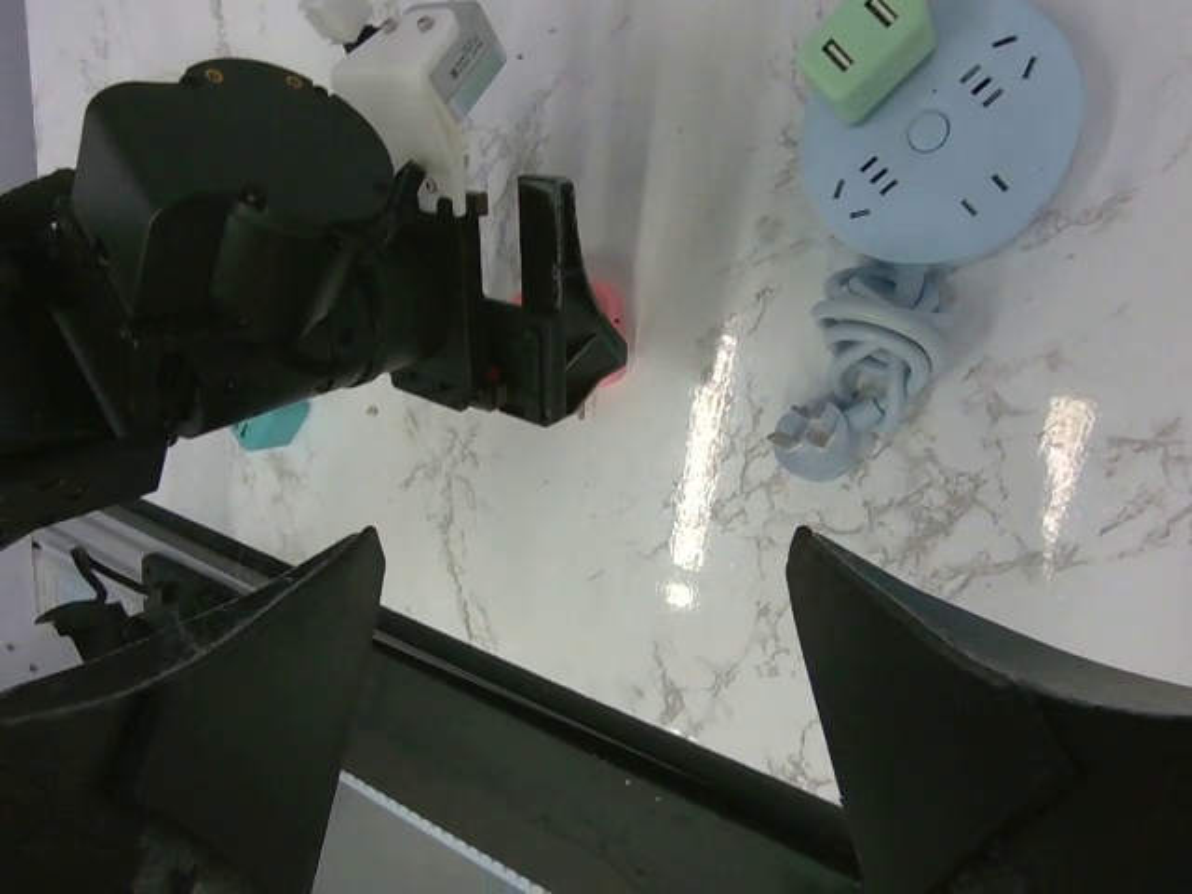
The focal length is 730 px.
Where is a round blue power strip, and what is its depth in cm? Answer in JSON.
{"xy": [961, 157], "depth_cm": 27.6}
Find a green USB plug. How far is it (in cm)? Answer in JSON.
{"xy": [870, 41], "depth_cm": 24.6}
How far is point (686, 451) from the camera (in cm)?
38.4
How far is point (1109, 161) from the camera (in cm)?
27.8
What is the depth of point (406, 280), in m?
0.27
